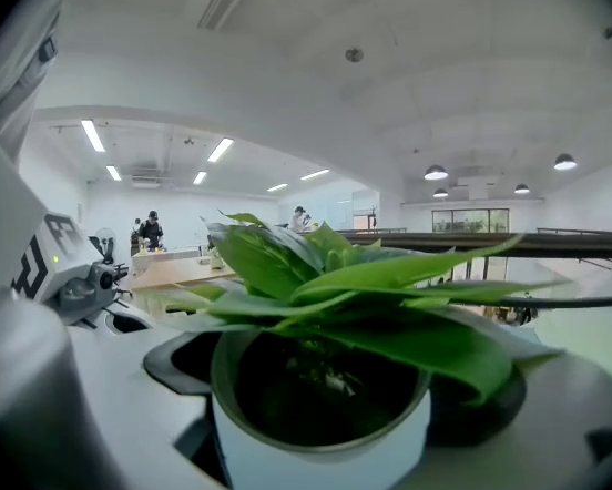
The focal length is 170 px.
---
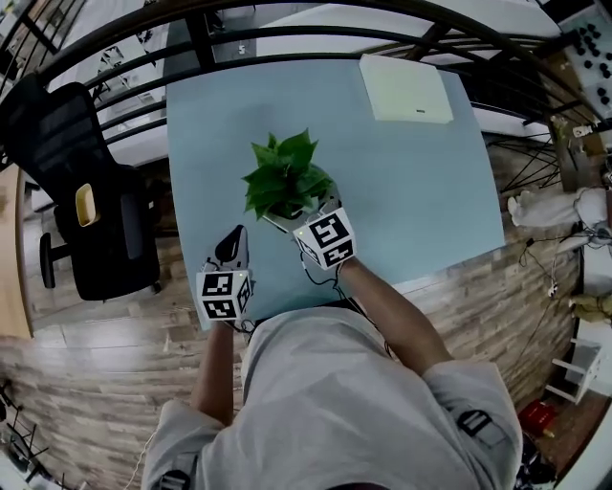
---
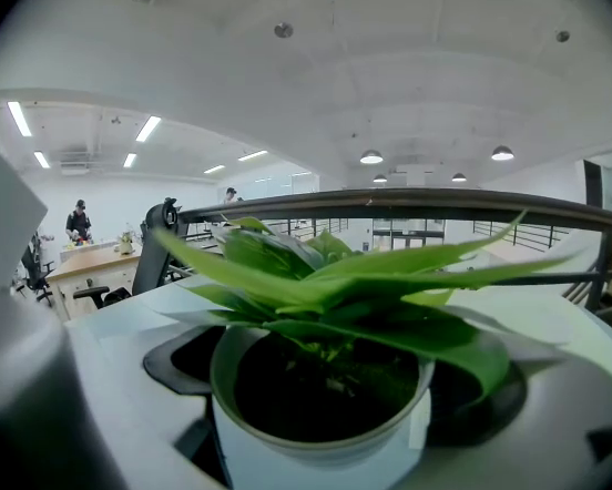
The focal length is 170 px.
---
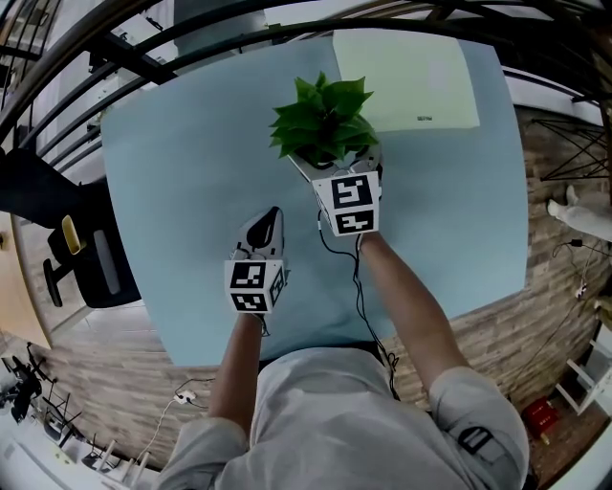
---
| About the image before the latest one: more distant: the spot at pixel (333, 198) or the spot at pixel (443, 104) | the spot at pixel (443, 104) |
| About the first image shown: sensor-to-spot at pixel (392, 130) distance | 3.16m |
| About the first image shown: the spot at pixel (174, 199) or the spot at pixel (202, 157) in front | the spot at pixel (202, 157) |
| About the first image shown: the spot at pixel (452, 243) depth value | 0.44m |
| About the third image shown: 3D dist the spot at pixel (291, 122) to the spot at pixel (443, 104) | 3.42m |
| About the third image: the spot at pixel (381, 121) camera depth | 3.32m |
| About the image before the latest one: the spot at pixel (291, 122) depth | 2.97m |
